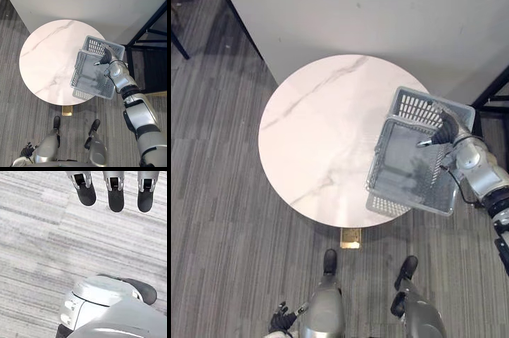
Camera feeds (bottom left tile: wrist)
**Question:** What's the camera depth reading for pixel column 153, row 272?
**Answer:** approximately 21.3 in

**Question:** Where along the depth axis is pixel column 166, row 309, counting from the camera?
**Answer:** approximately 20.4 in

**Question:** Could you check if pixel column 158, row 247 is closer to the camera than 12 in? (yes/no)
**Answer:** no

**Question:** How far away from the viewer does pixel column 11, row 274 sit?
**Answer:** approximately 24.8 in

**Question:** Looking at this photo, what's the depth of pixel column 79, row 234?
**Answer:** approximately 23.9 in

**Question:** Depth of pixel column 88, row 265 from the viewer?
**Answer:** approximately 23.1 in

